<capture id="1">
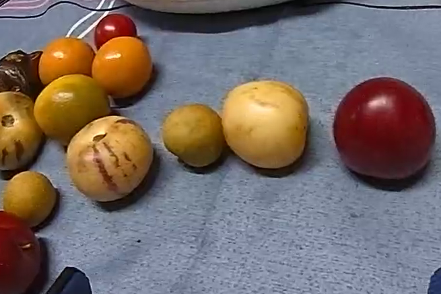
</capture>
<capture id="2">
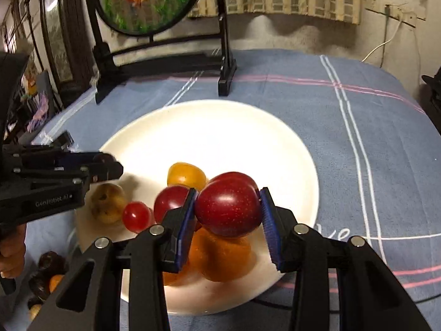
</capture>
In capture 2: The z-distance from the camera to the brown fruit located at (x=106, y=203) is 0.154 m.
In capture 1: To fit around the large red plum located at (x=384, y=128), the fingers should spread 0.039 m.
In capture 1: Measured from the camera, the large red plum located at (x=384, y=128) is 0.143 m away.
